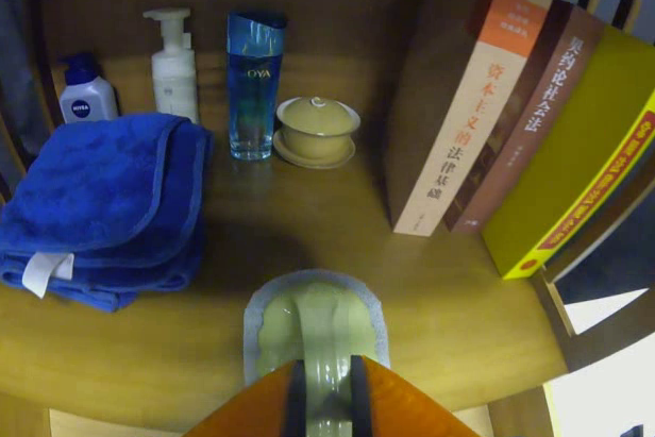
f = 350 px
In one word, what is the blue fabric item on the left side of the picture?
Towel

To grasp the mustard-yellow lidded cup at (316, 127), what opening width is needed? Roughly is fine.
My estimate is 7 centimetres.

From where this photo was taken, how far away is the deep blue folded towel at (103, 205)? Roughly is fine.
About 20 centimetres.

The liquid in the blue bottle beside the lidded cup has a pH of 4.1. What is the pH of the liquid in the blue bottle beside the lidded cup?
pH 4.1

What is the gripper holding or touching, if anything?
A pale green object with a grey edge

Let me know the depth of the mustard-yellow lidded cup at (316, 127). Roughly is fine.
It's 30 centimetres away.

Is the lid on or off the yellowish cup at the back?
The lid is on the cup.

